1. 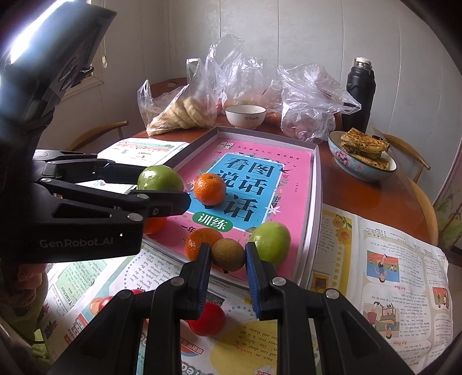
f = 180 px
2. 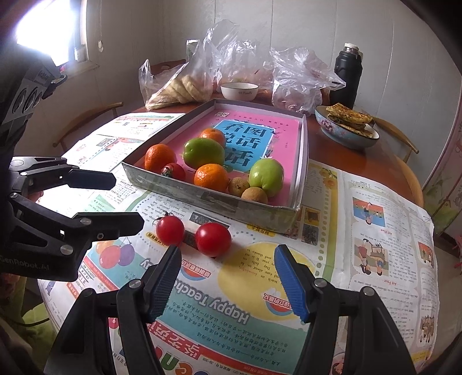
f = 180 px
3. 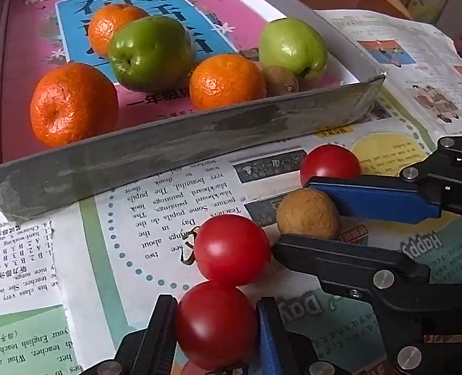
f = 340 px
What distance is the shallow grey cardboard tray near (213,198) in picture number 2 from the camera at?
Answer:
The camera sees the shallow grey cardboard tray near (213,198) in picture number 2 at a depth of 17.5 cm.
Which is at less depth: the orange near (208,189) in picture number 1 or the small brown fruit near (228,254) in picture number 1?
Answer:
Of the orange near (208,189) in picture number 1 and the small brown fruit near (228,254) in picture number 1, the shallower in depth is the small brown fruit.
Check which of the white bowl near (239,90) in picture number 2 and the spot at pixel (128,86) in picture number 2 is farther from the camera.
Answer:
Measured from the camera, the farther of the white bowl near (239,90) in picture number 2 and the spot at pixel (128,86) in picture number 2 is the spot at pixel (128,86) in picture number 2.
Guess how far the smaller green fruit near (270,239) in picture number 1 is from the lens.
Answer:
The camera's distance to the smaller green fruit near (270,239) in picture number 1 comes out to 14.5 cm.
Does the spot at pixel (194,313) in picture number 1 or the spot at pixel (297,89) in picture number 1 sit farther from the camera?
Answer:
Between the spot at pixel (297,89) in picture number 1 and the spot at pixel (194,313) in picture number 1, the one that lies farther from the camera is the spot at pixel (297,89) in picture number 1.
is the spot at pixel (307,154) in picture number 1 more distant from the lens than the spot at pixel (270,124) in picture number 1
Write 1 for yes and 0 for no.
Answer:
0
